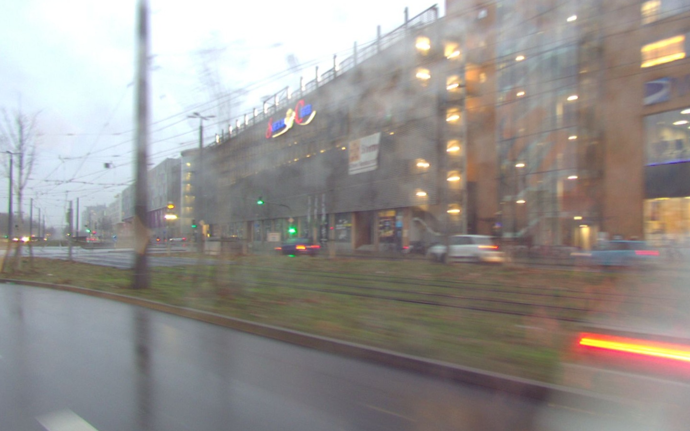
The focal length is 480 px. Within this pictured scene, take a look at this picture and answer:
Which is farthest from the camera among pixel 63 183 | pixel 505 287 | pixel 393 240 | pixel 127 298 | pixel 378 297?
pixel 393 240

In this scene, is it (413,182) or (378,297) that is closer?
(378,297)

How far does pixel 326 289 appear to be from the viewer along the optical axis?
47.3ft

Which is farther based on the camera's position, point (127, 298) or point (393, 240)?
point (393, 240)

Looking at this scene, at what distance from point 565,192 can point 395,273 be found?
2568cm

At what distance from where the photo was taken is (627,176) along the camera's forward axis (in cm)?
3494

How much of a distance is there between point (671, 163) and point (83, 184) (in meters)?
43.7

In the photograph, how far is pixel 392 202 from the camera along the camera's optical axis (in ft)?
168

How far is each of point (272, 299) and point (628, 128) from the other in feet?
113

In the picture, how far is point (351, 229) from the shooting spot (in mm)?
59770

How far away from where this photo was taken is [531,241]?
36632mm

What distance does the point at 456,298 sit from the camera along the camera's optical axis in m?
12.1

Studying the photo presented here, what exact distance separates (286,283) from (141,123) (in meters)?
6.83

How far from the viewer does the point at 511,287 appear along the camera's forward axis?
14.5m

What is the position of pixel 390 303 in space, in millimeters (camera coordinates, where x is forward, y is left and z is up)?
(10715, -1043, -1926)

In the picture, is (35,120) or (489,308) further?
(35,120)

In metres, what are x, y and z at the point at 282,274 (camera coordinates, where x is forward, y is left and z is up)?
(20.91, 2.65, -2.47)

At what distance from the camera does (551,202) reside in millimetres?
38606

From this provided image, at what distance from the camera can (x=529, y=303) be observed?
10967 mm

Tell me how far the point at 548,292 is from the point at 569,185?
2530 cm

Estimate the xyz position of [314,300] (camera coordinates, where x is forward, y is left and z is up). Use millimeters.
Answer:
(11044, 679, -1887)

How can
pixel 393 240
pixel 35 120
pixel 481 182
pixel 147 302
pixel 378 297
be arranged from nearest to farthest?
1. pixel 147 302
2. pixel 378 297
3. pixel 35 120
4. pixel 481 182
5. pixel 393 240

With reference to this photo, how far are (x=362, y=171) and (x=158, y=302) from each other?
157 feet
